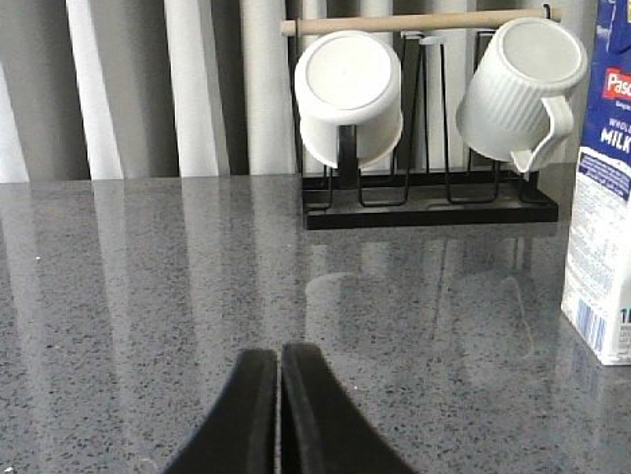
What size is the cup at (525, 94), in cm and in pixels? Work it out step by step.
Real span ~ 11.6 cm
Edges: (496, 159), (557, 24)
Span in the image = sqrt((557 - 496)**2 + (159 - 24)**2) = 148 px
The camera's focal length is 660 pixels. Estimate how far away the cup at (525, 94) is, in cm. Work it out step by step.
Depth = focal length * real span / span in the image = 660 * 11.6 / 148 = 51.7 cm
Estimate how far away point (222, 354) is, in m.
0.386
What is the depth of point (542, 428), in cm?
31.3
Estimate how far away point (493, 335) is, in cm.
39.5
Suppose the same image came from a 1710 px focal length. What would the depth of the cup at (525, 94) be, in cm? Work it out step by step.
Depth = focal length * real span / span in the image = 1710 * 11.6 / 148 = 134.0 cm
